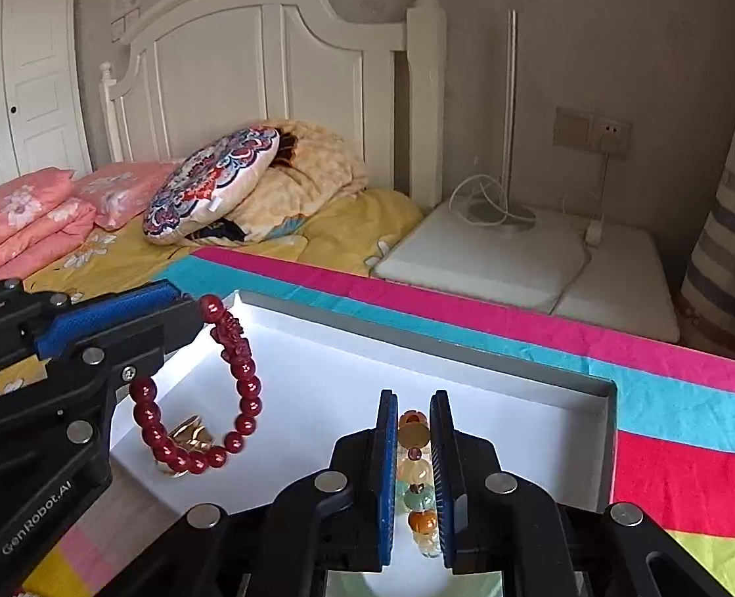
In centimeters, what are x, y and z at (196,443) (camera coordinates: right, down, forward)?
(-10.6, 8.7, 22.0)

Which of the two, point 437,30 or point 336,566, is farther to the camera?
point 437,30

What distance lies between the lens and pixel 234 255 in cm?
45.0

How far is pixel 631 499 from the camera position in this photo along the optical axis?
6.68 inches

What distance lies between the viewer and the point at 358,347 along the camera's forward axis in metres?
0.285

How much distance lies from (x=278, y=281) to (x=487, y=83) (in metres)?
0.721

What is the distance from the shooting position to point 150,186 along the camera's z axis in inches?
45.36

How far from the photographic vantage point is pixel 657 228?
764mm

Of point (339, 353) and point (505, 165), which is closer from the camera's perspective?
point (339, 353)

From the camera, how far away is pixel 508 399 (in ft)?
0.789

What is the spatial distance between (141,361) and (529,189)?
0.936 metres

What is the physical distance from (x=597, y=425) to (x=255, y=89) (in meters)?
1.192

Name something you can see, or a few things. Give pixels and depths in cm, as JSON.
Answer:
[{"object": "white tray", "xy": [340, 377], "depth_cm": 27.2}]

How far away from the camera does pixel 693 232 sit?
71.8cm

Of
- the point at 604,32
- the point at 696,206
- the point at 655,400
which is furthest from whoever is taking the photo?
the point at 696,206

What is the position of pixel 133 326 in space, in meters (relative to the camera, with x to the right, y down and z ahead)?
(-0.072, 0.008, 0.110)

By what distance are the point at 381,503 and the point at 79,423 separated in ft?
0.250

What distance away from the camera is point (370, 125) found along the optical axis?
95.6 centimetres
